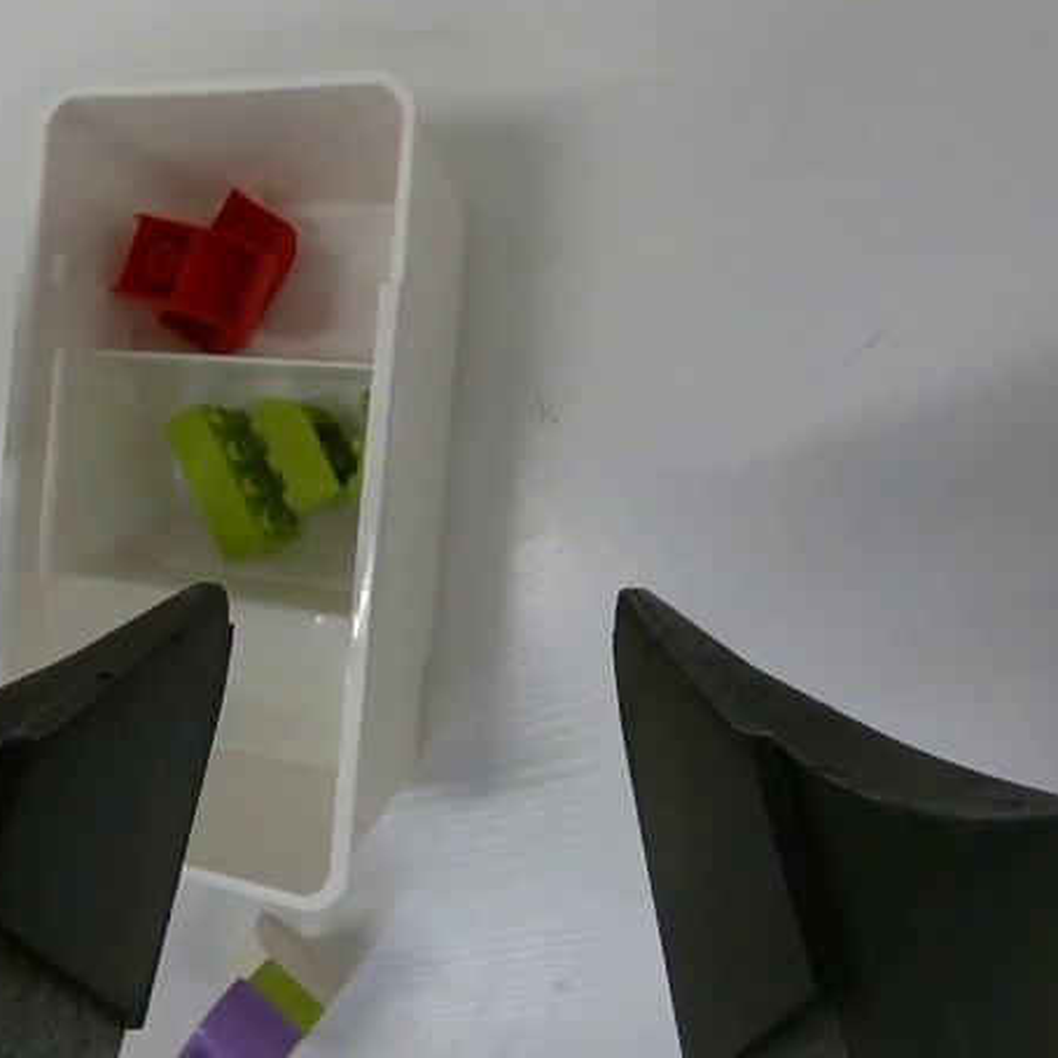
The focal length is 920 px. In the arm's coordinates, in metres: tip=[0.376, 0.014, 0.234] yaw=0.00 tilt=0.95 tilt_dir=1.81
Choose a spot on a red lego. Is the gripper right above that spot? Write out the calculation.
Red lego: at (211, 276)
Where the gripper would land: (615, 561)
Error right in the picture ≈ -0.137 m
Error up in the picture ≈ 0.104 m
Picture right, in the arm's axes = (cos(yaw), sin(yaw)) = (cos(0.00), sin(0.00)) = (1.000, 0.000)
Picture up, in the arm's axes = (-sin(yaw), cos(yaw)) = (0.000, 1.000)
Move = error right * picture right + error up * picture up = -0.137 * (1.000, 0.000) + 0.104 * (0.000, 1.000) = (-0.137, 0.104) m
Target = tip + move = (0.376, 0.014) + (-0.137, 0.104) = (0.239, 0.118) m
Distance to move = sqrt((-0.137)^2 + 0.104^2) = 0.172 m
Lined up (within 0.02 m)? 0.172 >= 0.02, so no
